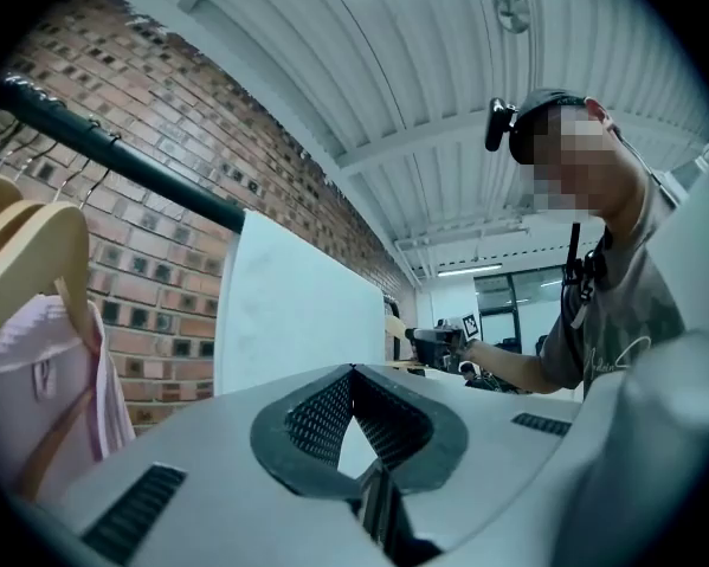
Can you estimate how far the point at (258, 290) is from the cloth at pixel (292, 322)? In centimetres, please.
5.7 centimetres or so.
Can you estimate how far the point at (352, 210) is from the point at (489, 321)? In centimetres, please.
407.5 centimetres or so.
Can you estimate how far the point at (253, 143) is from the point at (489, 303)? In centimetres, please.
480.4 centimetres or so.
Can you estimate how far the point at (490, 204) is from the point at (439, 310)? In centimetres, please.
264.3 centimetres or so.
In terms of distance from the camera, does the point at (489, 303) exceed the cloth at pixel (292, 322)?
yes
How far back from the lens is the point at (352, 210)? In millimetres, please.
It's 1452 millimetres away.
